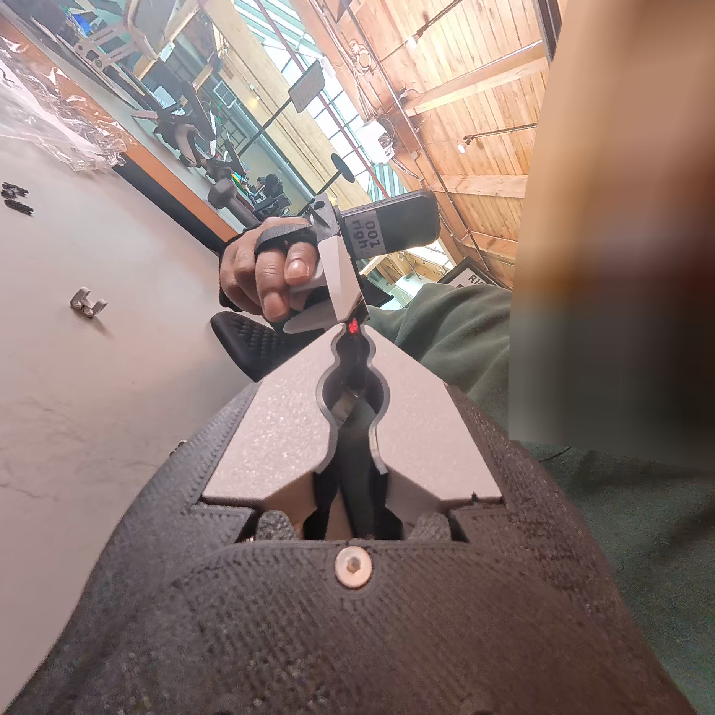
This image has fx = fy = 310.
How far do you reckon pixel (658,535) is from the grey table near (88,386)? [cm]
34.9 cm.
How far from the camera would you say pixel (236,77) is? [cm]
454.9 cm.
what is distance of pixel (288,59) to the camera
[cm]
459.6 cm.
Tell me the distance from the viewpoint to the grey table near (88,386). [cm]
17.6 cm.
